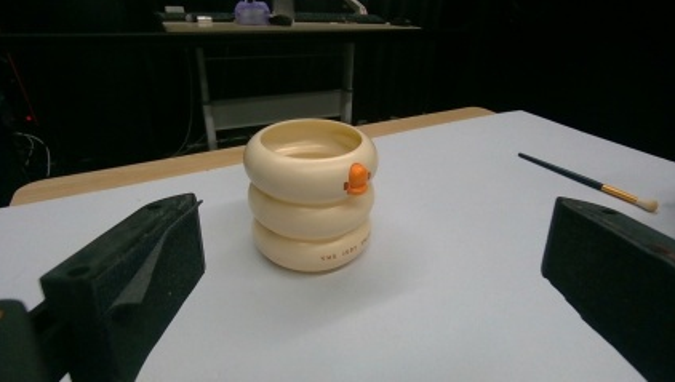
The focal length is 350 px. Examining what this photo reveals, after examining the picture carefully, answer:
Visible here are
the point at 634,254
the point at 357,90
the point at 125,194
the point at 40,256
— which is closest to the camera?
the point at 634,254

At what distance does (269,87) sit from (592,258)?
1828 millimetres

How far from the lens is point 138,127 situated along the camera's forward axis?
1.45 meters

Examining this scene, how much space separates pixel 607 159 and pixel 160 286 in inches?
23.90

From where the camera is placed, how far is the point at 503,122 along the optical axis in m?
0.62

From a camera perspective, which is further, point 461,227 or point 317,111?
point 317,111

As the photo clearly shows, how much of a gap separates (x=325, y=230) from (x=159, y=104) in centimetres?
169.0

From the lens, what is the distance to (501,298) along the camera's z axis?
26.3cm

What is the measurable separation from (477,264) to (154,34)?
102.1 cm

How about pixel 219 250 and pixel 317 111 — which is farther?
pixel 317 111

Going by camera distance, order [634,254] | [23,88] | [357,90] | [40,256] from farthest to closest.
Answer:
[357,90], [23,88], [40,256], [634,254]

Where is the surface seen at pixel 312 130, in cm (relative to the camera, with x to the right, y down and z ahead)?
(-2.1, -5.2, 29.7)

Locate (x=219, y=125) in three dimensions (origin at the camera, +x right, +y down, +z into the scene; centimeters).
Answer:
(-57.2, -31.9, 168.9)

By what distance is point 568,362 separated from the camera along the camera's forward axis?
218mm

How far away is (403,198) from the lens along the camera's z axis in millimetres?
381

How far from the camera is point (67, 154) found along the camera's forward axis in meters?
1.56

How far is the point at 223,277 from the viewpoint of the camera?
0.887 feet

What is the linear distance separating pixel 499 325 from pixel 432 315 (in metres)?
0.05

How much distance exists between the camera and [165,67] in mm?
1644

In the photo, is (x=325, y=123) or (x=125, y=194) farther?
(x=125, y=194)

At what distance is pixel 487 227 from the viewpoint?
0.34m

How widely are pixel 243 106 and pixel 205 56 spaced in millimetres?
274

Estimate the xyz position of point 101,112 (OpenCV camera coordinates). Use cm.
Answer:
(-98.3, -32.7, 143.7)
